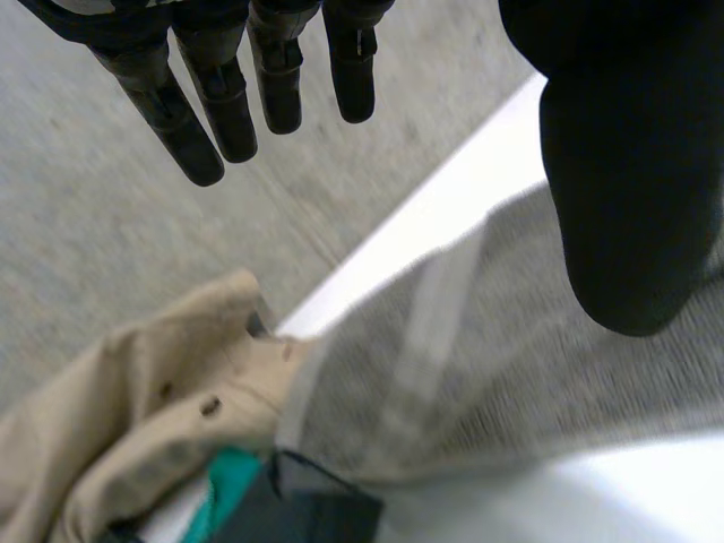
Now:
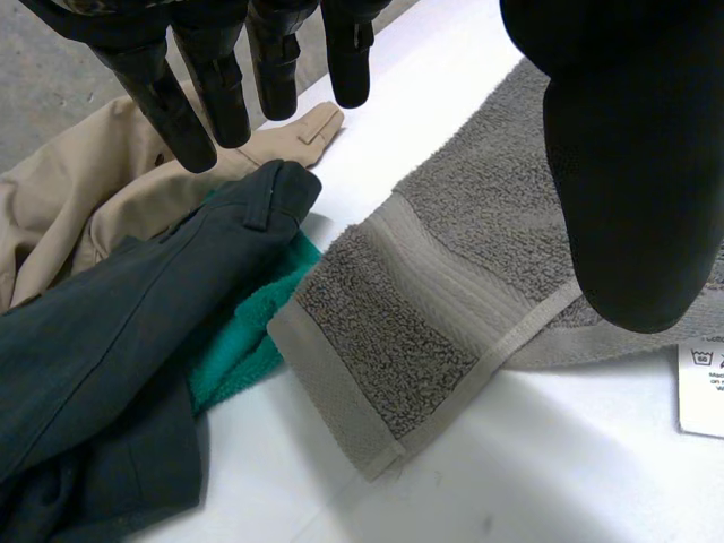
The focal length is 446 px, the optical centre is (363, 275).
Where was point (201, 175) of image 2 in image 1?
[210, 433]
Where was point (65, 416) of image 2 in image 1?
out of view
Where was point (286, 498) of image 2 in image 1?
out of view
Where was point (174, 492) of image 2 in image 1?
out of view
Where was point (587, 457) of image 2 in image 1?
out of view
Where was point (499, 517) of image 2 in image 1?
out of view
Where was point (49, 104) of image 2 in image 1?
[43, 339]
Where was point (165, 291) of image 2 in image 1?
out of view
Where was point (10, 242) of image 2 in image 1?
out of view
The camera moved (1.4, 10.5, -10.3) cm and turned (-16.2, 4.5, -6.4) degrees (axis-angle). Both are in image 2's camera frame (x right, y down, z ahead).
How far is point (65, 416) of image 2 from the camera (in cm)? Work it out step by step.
Match in image 1: out of view, so can't triangulate
Estimated depth ≈ 20.1 cm
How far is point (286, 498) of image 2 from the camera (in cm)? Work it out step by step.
Match in image 1: out of view, so can't triangulate
Estimated depth ≈ 19.7 cm
